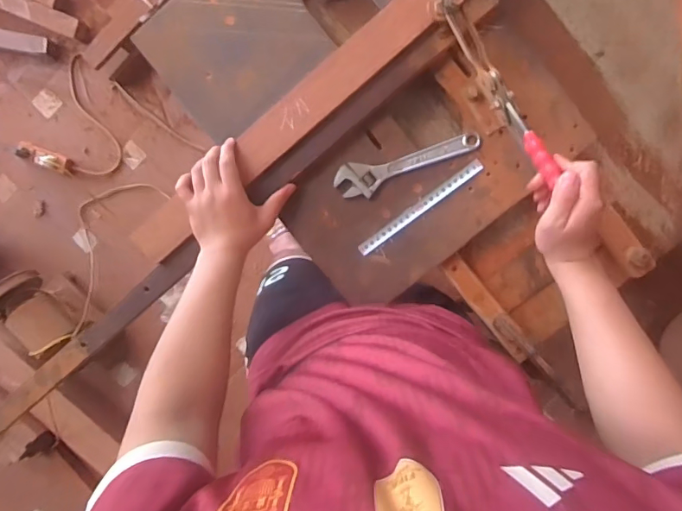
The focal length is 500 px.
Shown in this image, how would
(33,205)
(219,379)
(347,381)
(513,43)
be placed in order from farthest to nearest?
(33,205) → (513,43) → (219,379) → (347,381)

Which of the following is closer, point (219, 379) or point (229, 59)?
point (219, 379)

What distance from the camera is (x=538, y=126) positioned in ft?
2.200

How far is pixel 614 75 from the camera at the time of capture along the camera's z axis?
0.698m

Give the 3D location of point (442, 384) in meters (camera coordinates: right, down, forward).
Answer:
(0.089, 0.113, 0.436)

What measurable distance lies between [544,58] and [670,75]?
0.569ft

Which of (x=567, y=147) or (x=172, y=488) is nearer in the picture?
(x=172, y=488)

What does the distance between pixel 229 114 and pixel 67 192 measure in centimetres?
115.8

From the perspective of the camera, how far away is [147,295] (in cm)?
68.7

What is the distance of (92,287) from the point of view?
158.5cm

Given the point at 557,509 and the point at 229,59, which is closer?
the point at 557,509

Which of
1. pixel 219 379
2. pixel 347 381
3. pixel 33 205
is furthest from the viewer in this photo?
pixel 33 205

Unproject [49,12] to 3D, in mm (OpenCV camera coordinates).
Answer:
(-881, -736, 1507)

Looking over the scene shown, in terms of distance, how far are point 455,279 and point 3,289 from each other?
1.358 metres

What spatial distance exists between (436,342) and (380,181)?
0.767ft

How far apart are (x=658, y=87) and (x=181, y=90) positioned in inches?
25.94

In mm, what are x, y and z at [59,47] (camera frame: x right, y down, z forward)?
(-873, -647, 1544)

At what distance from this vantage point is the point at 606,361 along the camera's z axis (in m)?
0.509

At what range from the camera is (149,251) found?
675 mm

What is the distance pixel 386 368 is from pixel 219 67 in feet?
1.526

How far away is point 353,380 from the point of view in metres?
0.464

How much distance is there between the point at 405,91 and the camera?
71.6 cm

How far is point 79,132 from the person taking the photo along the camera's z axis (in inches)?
62.82
